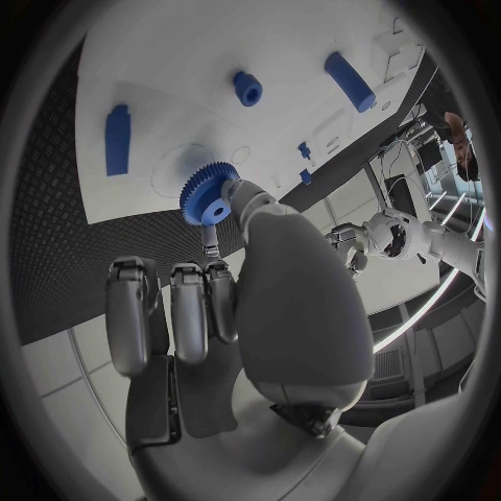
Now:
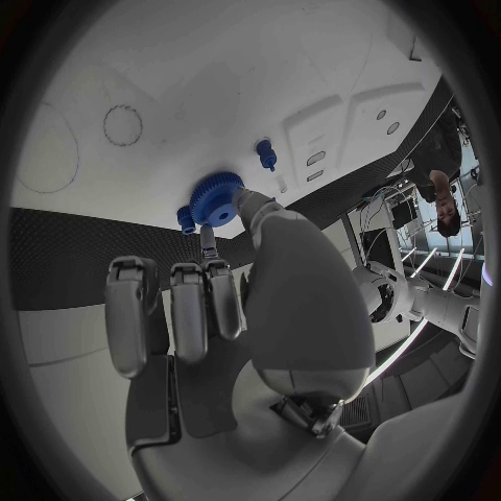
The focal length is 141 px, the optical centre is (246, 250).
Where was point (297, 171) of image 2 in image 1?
[321, 151]
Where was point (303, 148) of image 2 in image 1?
[324, 140]
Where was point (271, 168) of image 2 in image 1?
[308, 157]
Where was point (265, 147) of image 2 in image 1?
[304, 147]
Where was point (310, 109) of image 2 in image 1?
[326, 121]
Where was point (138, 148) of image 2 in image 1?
[243, 164]
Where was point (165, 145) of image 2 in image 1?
[256, 159]
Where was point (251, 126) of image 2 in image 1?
[296, 140]
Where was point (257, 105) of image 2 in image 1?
[300, 131]
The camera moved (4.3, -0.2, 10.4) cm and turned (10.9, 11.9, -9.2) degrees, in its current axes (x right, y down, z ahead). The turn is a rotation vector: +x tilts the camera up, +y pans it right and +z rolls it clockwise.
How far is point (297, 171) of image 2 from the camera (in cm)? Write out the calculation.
Same point in image 1: (321, 151)
Lens distortion: too large to triangulate
Depth ≈ 15.6 cm
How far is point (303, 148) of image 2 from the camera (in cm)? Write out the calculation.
Same point in image 1: (324, 140)
Lens distortion: too large to triangulate
Depth ≈ 12.0 cm
